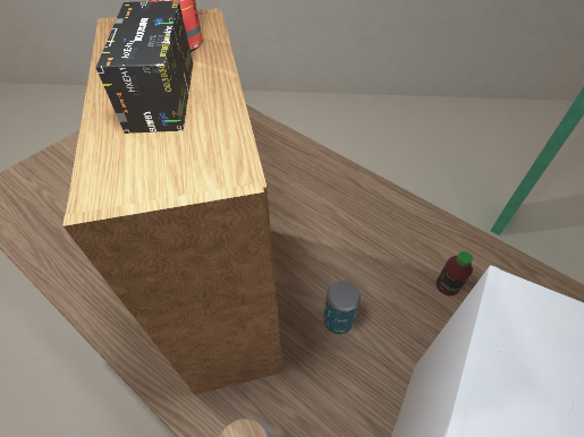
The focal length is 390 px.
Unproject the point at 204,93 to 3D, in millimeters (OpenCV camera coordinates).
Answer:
(-99, -144, 451)

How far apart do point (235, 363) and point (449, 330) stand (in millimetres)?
359

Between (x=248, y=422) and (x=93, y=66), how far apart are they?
0.559 metres

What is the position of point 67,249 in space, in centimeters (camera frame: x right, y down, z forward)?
(-54.1, 7.5, 96.6)

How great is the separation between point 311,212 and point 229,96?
60.9 cm

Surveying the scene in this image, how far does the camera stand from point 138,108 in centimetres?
38.4

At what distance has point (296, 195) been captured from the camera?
1068 millimetres

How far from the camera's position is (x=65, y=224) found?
1.096 feet

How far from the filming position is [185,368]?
63.9 cm

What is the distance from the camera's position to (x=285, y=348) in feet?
2.645

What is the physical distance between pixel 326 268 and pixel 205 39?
0.570 meters

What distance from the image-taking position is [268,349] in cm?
65.8

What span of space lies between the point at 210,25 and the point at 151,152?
26.4 centimetres

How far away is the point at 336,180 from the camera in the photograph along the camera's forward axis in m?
1.102

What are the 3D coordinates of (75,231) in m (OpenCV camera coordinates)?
(-0.185, 0.011, 0.341)

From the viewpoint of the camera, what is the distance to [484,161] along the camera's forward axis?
2.417 m

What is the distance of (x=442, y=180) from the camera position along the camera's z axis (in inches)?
91.18
